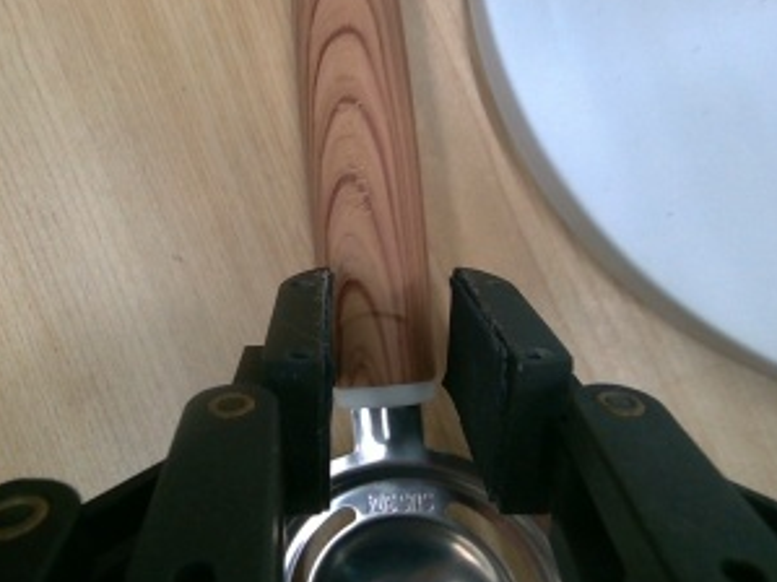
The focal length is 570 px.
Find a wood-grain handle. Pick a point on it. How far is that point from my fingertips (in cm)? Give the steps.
Where the fingertips would meet: pixel (404, 331), depth ≈ 11.2 cm
Wood-grain handle: pixel (352, 50), depth ≈ 11.2 cm
Ahead = object depth - fingertip depth = 11.2 - 11.2 = 0.0 cm
Right of the fingertips ≈ -1.0 cm
Down from the fingertips ≈ -5.6 cm
Straight-line distance = √(ahead² + right² + down²) = √(0.0² + (-1.0)² + (-5.6)²) = 5.7 cm
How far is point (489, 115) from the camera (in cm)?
12.3
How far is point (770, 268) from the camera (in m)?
0.109
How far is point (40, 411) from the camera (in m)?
0.131
